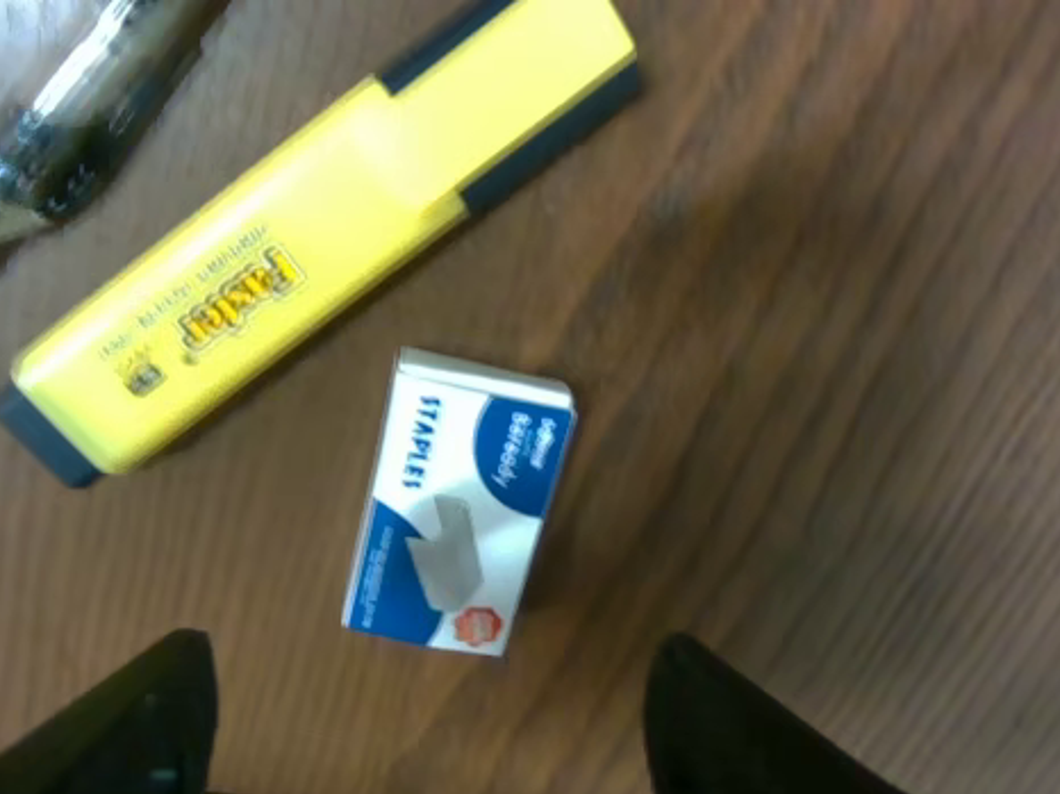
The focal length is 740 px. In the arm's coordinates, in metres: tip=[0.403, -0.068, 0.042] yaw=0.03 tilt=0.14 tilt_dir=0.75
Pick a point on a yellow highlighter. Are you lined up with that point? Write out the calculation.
Yellow highlighter: at (451, 126)
Where the gripper would land: (398, 523)
Error right in the picture ~ 0.009 m
Error up in the picture ~ 0.066 m
Picture right, in the arm's axes = (cos(yaw), sin(yaw)) = (cos(0.03), sin(0.03)) = (1.000, 0.030)
Picture up, in the arm's axes = (-sin(yaw), cos(yaw)) = (-0.030, 1.000)
Move = error right * picture right + error up * picture up = 0.009 * (1.000, 0.030) + 0.066 * (-0.030, 1.000) = (0.007, 0.066) m
Target = tip + move = (0.403, -0.068) + (0.007, 0.066) = (0.410, -0.002) m
Length of the move = sqrt(0.007**2 + 0.066**2) = 0.066 m
Lined up (within 0.02 m)? 0.066 >= 0.02, so no
